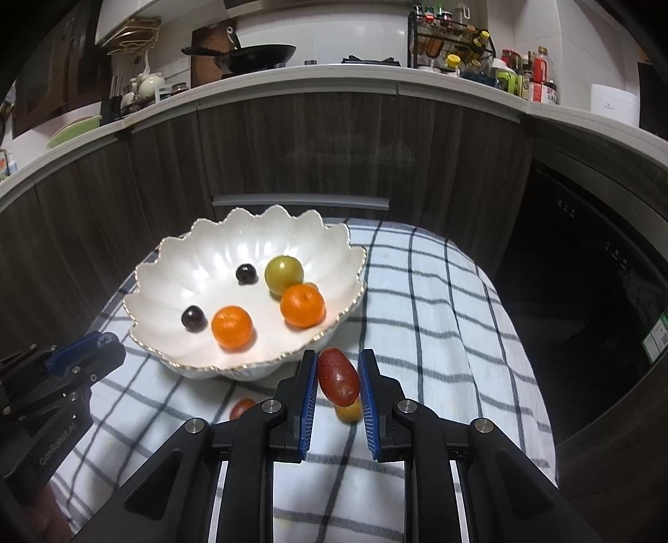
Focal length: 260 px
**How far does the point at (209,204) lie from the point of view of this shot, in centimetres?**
79.2 centimetres.

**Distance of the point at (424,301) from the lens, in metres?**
0.313 metres.

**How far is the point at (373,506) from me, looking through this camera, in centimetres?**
14.0 centimetres.

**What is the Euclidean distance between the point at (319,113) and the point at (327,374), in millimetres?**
688 millimetres.

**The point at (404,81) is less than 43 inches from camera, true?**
Yes.

